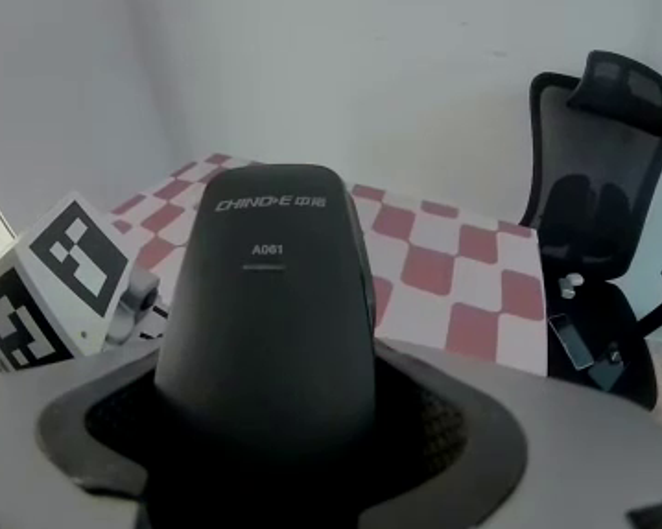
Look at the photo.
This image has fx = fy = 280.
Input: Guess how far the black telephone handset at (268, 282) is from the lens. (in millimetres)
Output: Approximately 81 millimetres.
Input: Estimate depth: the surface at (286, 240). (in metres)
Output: Approximately 0.087 metres.
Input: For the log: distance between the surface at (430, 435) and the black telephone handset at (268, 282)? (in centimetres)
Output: Approximately 6.4 centimetres.
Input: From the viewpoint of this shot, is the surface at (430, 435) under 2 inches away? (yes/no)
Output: No.
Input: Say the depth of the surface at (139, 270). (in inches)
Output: Approximately 6.2 inches.
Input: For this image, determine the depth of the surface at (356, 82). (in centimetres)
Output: Approximately 87.6 centimetres.
